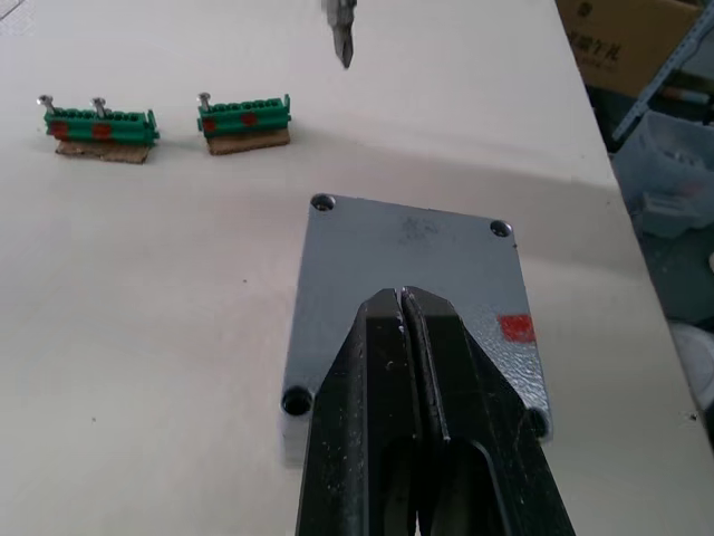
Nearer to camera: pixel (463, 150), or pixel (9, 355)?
pixel (9, 355)
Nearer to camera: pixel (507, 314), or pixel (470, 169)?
pixel (507, 314)
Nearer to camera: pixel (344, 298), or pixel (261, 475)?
pixel (344, 298)
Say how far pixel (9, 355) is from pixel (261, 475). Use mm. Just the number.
102
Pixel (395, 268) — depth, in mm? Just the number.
132
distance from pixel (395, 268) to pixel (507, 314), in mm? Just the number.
35
